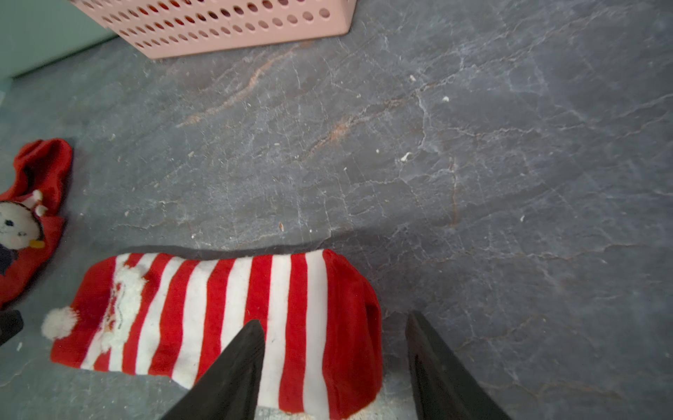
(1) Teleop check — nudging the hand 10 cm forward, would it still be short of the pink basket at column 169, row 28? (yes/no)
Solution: Yes.
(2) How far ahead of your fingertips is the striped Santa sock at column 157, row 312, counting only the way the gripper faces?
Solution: 6 cm.
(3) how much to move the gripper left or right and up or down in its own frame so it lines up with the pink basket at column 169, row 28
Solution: To center the pink basket at column 169, row 28 on the tool axis, the gripper moves 17 cm to the left and 13 cm up.
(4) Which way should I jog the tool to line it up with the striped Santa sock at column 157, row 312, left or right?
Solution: From what I can see, left.
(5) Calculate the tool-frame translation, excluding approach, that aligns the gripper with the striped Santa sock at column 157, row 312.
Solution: You'd move 13 cm to the left and 5 cm down.
